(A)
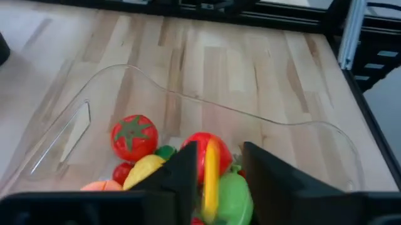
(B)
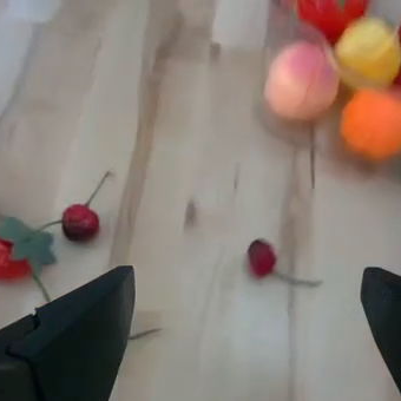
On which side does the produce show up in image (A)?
Left
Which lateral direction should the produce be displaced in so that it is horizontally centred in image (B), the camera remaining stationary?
Left
